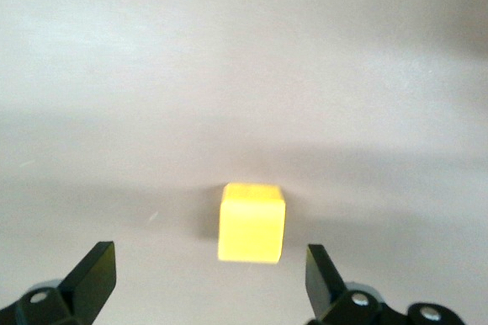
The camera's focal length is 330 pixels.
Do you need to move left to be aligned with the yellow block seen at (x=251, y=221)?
no

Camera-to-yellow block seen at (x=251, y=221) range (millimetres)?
255 mm

